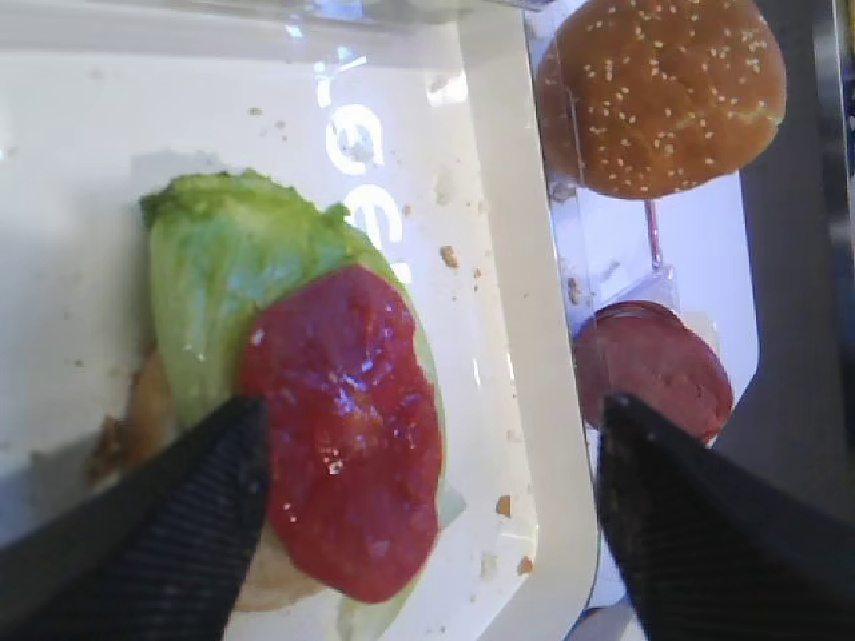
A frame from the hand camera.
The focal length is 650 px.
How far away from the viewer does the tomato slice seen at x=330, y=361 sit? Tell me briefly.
Somewhere near 146 millimetres.
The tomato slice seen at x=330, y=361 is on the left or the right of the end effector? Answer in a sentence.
The answer is left.
